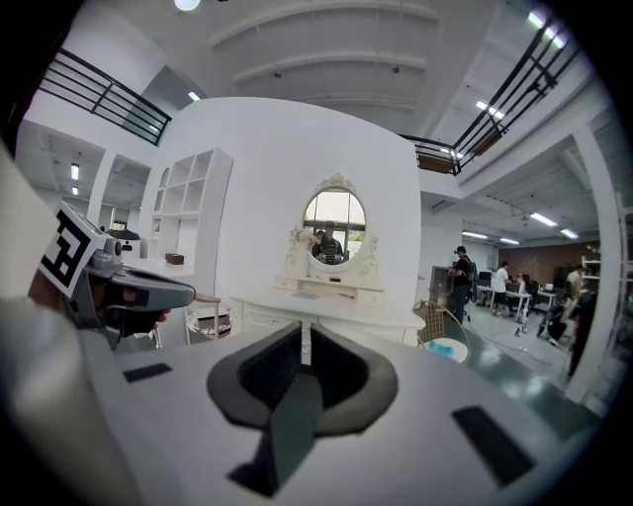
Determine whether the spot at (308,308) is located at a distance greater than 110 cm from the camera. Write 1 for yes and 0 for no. 0
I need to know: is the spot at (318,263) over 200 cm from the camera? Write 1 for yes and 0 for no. 0
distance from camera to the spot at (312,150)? Approximately 106.9 cm
